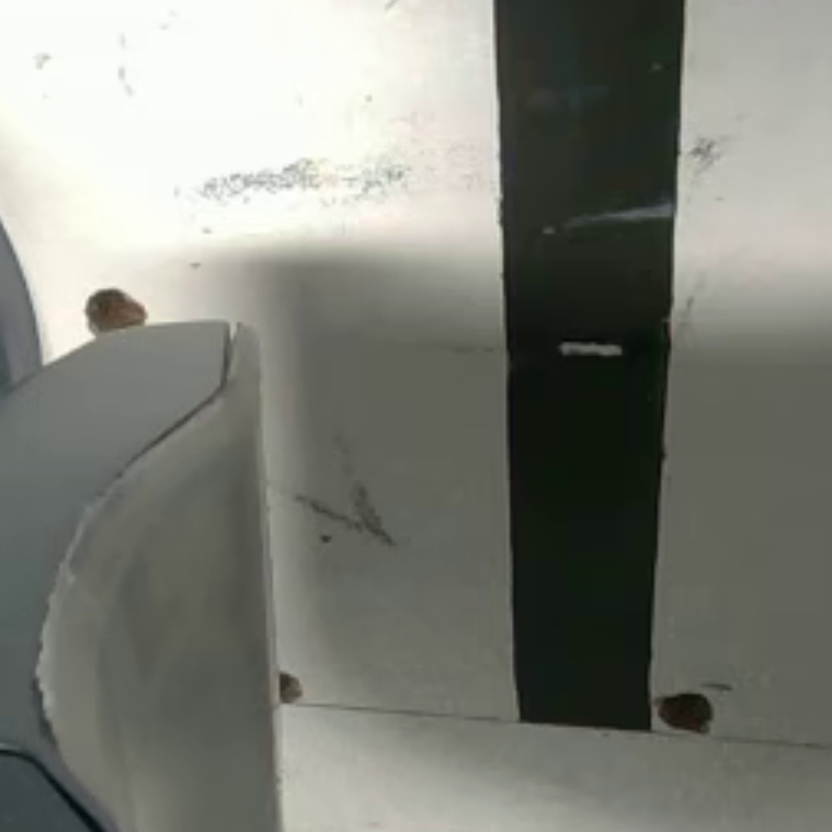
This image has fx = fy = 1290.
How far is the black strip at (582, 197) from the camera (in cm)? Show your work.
Physical span ≈ 2.0 cm
Opposite edges: (501, 197), (675, 197)
Span in pixels = 675 − 501 = 174 px
Distance from the camera = focal length × physical span / span in pixels = 1290 × 2.0 / 174 = 14.8 cm
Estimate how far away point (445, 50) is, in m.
0.144
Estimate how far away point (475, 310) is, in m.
0.163
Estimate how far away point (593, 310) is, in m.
0.159
